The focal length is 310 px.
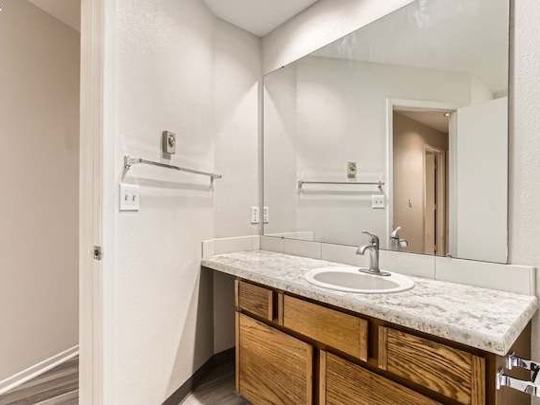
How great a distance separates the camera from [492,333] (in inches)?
33.5

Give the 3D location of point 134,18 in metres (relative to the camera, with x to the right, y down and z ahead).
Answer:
(-0.63, -0.86, 1.43)

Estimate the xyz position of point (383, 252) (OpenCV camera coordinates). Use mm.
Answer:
(588, 261, 1630)

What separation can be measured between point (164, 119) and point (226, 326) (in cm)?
142

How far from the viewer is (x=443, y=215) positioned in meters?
1.48

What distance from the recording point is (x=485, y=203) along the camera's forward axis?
1335 mm

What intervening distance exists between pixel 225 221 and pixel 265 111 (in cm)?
86

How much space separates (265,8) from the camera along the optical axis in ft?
6.56

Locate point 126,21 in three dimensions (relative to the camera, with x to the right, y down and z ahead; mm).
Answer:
(-649, -819, 1393)

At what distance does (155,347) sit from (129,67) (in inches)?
53.6

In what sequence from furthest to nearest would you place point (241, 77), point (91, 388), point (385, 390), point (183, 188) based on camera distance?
point (241, 77)
point (183, 188)
point (91, 388)
point (385, 390)

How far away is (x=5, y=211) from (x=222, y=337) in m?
1.58

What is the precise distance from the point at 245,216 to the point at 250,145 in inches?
20.4

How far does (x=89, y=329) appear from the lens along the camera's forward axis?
4.20ft

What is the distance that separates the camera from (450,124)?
56.4 inches

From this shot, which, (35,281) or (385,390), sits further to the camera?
(35,281)

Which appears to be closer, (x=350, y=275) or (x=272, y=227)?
(x=350, y=275)

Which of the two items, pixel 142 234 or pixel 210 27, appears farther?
pixel 210 27

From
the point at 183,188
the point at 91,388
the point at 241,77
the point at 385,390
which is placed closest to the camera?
the point at 385,390

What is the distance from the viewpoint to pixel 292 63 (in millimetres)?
2114

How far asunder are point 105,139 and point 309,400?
140 centimetres

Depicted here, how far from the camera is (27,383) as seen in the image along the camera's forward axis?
1.93m

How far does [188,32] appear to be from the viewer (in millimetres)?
1809
